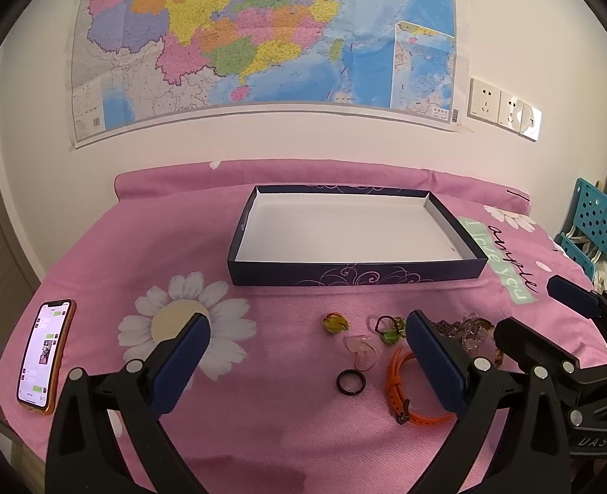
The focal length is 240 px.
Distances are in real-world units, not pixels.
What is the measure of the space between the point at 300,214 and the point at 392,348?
0.229 metres

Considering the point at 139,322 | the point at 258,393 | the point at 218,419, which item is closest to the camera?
the point at 218,419

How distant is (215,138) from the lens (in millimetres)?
422

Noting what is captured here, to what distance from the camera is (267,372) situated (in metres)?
0.169

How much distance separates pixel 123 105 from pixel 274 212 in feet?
1.447

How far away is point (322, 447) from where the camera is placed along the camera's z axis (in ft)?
0.398

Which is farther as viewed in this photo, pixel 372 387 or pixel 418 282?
pixel 418 282

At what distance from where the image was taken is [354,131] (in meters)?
0.414

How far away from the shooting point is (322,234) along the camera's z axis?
31.5cm

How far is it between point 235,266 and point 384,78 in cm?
40.6

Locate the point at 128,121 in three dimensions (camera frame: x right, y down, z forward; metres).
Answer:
(-0.389, -0.276, 0.382)

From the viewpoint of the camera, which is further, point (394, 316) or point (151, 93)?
point (151, 93)

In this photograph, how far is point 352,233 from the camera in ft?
1.045

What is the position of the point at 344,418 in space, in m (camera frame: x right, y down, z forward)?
(0.028, 0.121, 0.138)

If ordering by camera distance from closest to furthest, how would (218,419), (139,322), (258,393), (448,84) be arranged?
(218,419), (258,393), (139,322), (448,84)

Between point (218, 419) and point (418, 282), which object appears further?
point (418, 282)

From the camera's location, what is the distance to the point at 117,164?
1.445 feet

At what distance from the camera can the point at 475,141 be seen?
397 millimetres

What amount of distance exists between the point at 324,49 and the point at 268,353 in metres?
0.456

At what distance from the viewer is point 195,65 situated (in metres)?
0.330

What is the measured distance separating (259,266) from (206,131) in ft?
1.120

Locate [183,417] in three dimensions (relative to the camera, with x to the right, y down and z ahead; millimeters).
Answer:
(-88, 124, 129)

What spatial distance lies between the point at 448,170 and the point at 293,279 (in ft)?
1.417
